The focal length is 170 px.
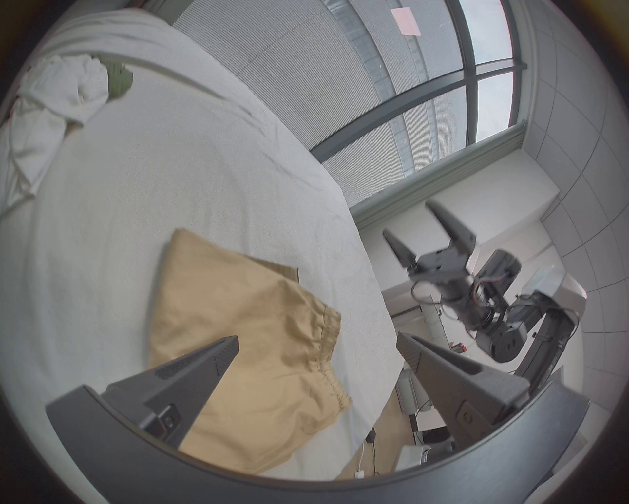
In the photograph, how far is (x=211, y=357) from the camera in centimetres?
6.4

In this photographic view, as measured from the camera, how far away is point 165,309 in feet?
0.351

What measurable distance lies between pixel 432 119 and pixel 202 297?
6.057ft

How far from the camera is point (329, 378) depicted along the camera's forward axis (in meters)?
0.212

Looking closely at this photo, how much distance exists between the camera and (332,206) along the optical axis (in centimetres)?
85.7

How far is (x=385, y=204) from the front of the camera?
166.6 centimetres

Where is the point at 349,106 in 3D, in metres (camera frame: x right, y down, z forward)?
(0.262, -1.076, 1.001)

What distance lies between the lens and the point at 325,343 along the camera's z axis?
0.766 ft

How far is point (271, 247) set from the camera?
305mm

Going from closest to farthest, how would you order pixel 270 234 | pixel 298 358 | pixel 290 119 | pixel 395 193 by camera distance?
pixel 298 358 → pixel 270 234 → pixel 290 119 → pixel 395 193

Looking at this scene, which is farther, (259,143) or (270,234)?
(259,143)

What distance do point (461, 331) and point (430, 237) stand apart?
1.312 metres

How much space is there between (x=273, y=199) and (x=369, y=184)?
1453 mm

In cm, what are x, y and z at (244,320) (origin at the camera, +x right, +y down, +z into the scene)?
(-7.6, 7.5, 17.1)

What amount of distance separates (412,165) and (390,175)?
0.833ft

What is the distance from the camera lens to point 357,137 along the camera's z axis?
1108mm

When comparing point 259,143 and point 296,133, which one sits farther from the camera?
point 296,133

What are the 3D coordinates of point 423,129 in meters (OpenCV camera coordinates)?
(0.942, -1.063, 1.102)

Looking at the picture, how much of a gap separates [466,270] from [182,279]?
28.6cm

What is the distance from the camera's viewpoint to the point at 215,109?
0.316 metres

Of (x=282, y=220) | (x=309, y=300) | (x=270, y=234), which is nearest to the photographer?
(x=309, y=300)

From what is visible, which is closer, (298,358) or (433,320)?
(298,358)

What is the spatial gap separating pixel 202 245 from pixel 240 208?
131 millimetres
